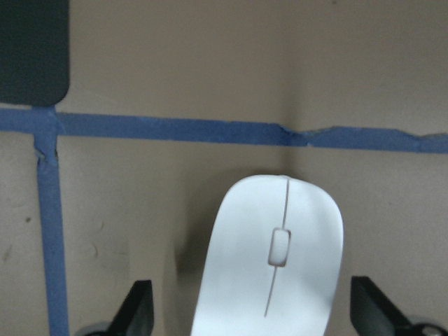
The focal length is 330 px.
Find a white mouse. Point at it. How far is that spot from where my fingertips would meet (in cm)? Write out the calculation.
Where the fingertips would meet: pixel (249, 285), depth: about 16.0 cm
White mouse: pixel (274, 255), depth: about 13.4 cm
Forward = object depth - fingertip depth = 13.4 - 16.0 = -2.6 cm
Right of the fingertips: about 0.9 cm
Down from the fingertips: about -2.2 cm
Total distance = sqrt(forward^2 + right^2 + down^2) = sqrt((-2.6)^2 + 0.9^2 + (-2.2)^2) = 3.5 cm
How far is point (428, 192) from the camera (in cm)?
15.2
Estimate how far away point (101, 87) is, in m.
0.139
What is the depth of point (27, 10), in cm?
13.2
